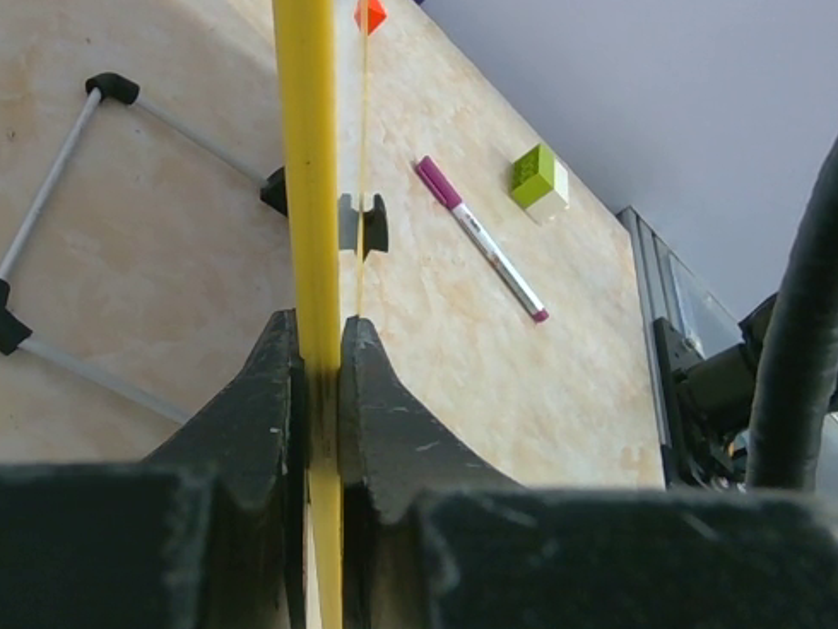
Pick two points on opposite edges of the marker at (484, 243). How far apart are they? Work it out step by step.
Physical span: about 14.2 cm
Edge pixels: (419, 160), (543, 320)
Span in the image = sqrt((543 - 419)^2 + (320 - 160)^2) = 202 px
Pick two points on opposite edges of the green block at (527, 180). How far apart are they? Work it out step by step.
Physical span: about 5.1 cm
Edge pixels: (509, 194), (555, 160)
Span in the image = sqrt((555 - 509)^2 + (194 - 160)^2) = 57 px
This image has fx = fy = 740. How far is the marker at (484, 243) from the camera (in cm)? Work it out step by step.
Depth = focal length * physical span / span in the image = 740 * 14.2 / 202 = 52.0 cm
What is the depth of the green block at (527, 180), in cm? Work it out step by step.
Depth = focal length * physical span / span in the image = 740 * 5.1 / 57 = 66.2 cm
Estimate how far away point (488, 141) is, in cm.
67.1
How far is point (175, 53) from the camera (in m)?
0.397
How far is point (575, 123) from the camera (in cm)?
84.2
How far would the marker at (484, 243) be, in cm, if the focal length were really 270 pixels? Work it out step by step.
Depth = focal length * physical span / span in the image = 270 * 14.2 / 202 = 19.0 cm
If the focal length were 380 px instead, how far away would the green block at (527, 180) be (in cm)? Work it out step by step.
Depth = focal length * physical span / span in the image = 380 * 5.1 / 57 = 34.0 cm
